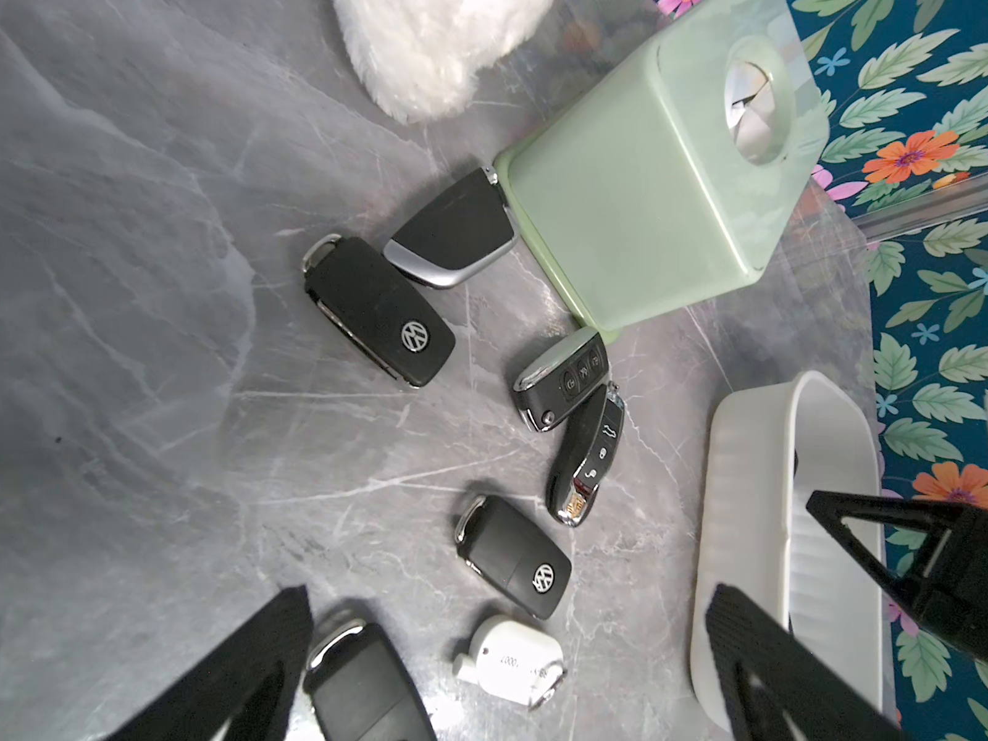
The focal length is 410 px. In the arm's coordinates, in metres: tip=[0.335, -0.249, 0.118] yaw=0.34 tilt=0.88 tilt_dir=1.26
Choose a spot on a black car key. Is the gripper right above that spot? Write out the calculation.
Black car key: pixel (506, 549)
Going straight down, the gripper lands at: (377, 539)
Offset right in the picture ≈ 0.056 m
Offset up in the picture ≈ -0.008 m
Picture right, in the arm's axes = (cos(yaw), sin(yaw)) = (cos(0.34), sin(0.34)) = (0.943, 0.333)
Picture up, in the arm's axes = (-sin(yaw), cos(yaw)) = (-0.333, 0.943)
Move = offset right × picture right + offset up × picture up = 0.056 × (0.943, 0.333) + (-0.008) × (-0.333, 0.943) = (0.055, 0.011) m
Goal = tip + move = (0.335, -0.249) + (0.055, 0.011) = (0.390, -0.238) m
Length of the move = √(0.055² + 0.011²) = 0.056 m
Lined up (within 0.02 m)? 0.056 ≥ 0.02, so no
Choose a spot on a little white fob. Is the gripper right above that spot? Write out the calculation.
Little white fob: pixel (510, 662)
Going straight down, the gripper lands at: (377, 539)
Offset right in the picture ≈ 0.061 m
Offset up in the picture ≈ -0.056 m
Picture right, in the arm's axes = (cos(yaw), sin(yaw)) = (cos(0.34), sin(0.34)) = (0.943, 0.333)
Picture up, in the arm's axes = (-sin(yaw), cos(yaw)) = (-0.333, 0.943)
Move = offset right × picture right + offset up × picture up = 0.061 × (0.943, 0.333) + (-0.056) × (-0.333, 0.943) = (0.076, -0.032) m
Goal = tip + move = (0.335, -0.249) + (0.076, -0.032) = (0.411, -0.281) m
Length of the move = √(0.076² + (-0.032)²) = 0.082 m
Lined up (within 0.02 m)? 0.082 ≥ 0.02, so no
